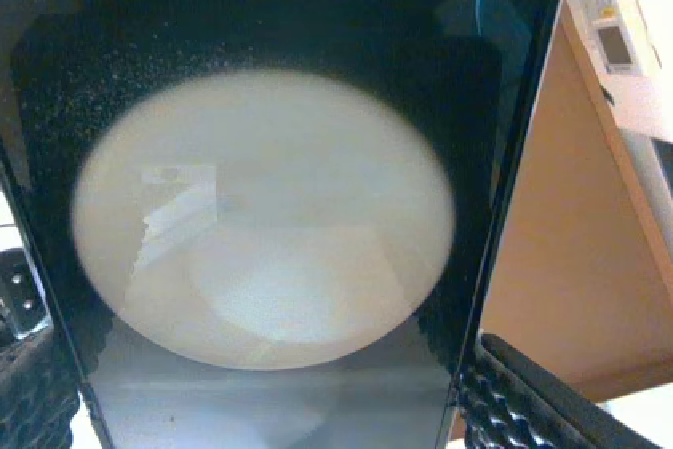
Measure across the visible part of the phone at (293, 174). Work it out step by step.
Actual span ≈ 7.1 cm
Opposite edges: (0, 174), (515, 174)
Apparent span = 515 - 0 = 515 px
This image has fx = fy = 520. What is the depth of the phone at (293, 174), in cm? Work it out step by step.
Distance = focal length * actual span / apparent span = 520 * 7.1 / 515 = 7.2 cm
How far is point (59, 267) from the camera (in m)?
0.080
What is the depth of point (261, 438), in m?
0.100
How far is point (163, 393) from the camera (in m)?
0.093
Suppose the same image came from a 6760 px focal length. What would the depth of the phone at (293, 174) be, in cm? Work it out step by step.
Distance = focal length * actual span / apparent span = 6760 * 7.1 / 515 = 93.2 cm
